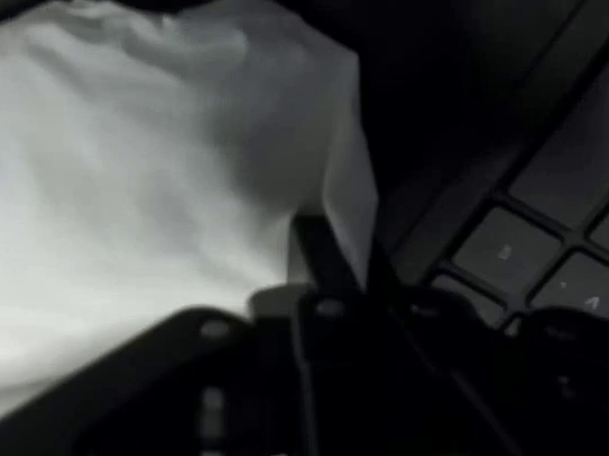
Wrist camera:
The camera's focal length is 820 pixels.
In camera coordinates, the crumpled white paper napkin @ [37, 224] has a depth of 16 centimetres.
From the spot at pixel [37, 309] to the crumpled white paper napkin @ [37, 224] it is 2 centimetres.
In camera coordinates, the spot at pixel [457, 220] has a depth of 18 centimetres.
The distance from the camera to the spot at pixel [320, 119] is 17 centimetres.
Seen from the camera, the spot at pixel [470, 167] lies at a depth of 18 centimetres.
Looking through the camera, the spot at pixel [37, 309] is about 17 centimetres away.
Seen from the camera, the spot at pixel [79, 208] lies at a depth of 16 centimetres.
Between the spot at pixel [457, 220] and the spot at pixel [79, 208], the distance is 8 centimetres.
